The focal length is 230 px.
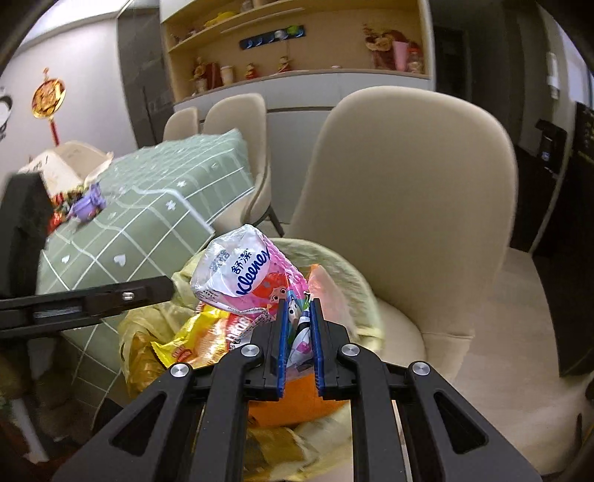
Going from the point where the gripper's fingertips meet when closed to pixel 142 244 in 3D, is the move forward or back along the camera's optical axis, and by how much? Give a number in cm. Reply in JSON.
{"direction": "forward", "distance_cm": 10.0}

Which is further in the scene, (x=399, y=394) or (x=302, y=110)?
(x=302, y=110)

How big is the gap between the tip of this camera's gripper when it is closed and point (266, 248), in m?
0.042

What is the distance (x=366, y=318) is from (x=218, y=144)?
0.480 metres

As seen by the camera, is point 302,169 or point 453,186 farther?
point 302,169

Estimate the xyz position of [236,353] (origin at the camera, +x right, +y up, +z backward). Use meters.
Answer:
(-0.022, -0.038, -0.075)

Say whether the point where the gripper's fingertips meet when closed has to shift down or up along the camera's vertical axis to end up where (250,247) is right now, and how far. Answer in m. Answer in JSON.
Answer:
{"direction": "up", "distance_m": 0.038}

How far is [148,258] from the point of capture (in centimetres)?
23.6

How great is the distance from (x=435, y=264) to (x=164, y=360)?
1.286ft

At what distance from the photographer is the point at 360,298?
18.5cm

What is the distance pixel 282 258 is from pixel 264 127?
873 mm

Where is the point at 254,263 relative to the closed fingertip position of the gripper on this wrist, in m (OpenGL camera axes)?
(-0.025, 0.029, 0.001)

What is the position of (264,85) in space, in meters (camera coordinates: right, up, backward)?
(-0.175, 0.882, -0.992)

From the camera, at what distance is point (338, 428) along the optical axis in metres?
0.110

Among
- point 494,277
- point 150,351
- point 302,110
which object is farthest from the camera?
point 302,110

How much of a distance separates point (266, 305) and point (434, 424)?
0.341 feet

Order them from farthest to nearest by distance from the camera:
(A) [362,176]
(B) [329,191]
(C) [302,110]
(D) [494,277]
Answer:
(C) [302,110], (B) [329,191], (A) [362,176], (D) [494,277]

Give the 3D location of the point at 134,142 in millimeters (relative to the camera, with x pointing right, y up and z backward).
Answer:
(-1676, 1104, -1733)

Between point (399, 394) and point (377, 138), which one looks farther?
point (377, 138)

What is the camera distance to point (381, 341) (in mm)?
159

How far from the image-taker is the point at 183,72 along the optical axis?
1193 mm

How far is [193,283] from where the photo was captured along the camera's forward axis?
127 mm

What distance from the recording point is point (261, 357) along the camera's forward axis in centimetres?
7.5

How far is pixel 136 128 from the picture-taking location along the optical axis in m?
1.606

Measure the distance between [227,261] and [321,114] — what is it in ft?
3.569

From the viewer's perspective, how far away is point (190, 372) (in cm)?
6.4

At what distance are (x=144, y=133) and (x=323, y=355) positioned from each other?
2.392 m
